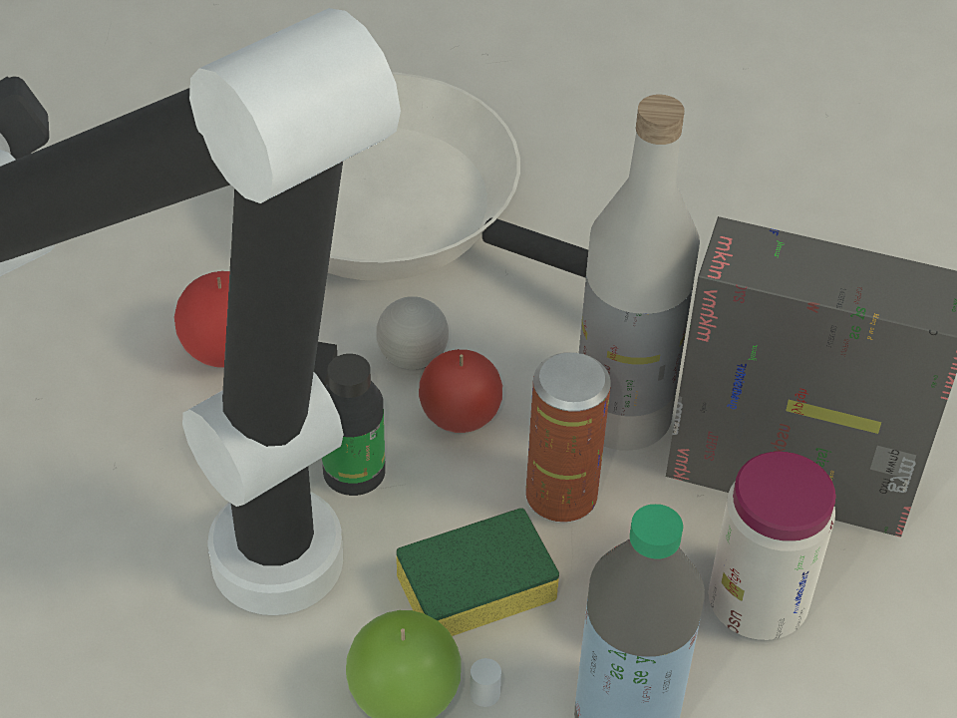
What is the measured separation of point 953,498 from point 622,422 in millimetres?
252

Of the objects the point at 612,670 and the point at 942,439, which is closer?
the point at 612,670

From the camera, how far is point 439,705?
3.678 ft

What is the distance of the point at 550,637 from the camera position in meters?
1.20

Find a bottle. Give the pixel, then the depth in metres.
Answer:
[642,282], 1.181 metres

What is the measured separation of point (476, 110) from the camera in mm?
1519

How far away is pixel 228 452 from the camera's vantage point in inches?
42.52

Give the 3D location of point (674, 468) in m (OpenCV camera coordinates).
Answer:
(0.145, 0.081, 1.288)

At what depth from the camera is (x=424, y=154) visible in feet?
5.02

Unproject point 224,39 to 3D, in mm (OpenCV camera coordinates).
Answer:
(-239, -302, 1640)

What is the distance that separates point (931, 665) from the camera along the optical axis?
119.3 centimetres

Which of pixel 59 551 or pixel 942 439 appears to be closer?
pixel 59 551

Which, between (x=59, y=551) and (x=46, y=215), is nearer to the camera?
(x=46, y=215)

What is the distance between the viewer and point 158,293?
141.5 centimetres

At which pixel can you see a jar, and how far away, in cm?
(772, 544), 112.0 cm

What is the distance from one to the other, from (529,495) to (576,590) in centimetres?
8.1

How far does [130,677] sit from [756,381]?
0.47 m

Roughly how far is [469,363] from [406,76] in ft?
1.17

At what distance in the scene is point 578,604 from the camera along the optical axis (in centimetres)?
122.1
